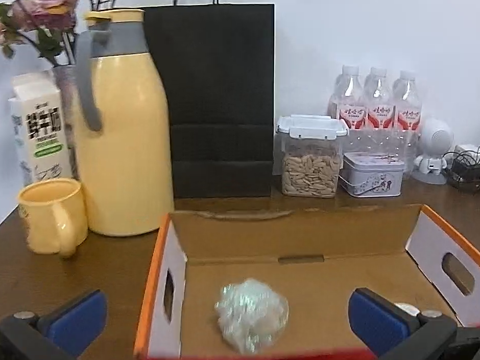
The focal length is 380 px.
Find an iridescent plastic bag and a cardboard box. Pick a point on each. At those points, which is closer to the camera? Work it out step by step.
Iridescent plastic bag: pixel (252, 311), depth: about 30.9 cm
Cardboard box: pixel (314, 256), depth: about 46.4 cm
Depths: 30.9 < 46.4
Closer: iridescent plastic bag
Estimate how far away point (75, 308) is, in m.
0.11
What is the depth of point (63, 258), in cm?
46.3
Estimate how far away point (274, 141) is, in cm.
66.1
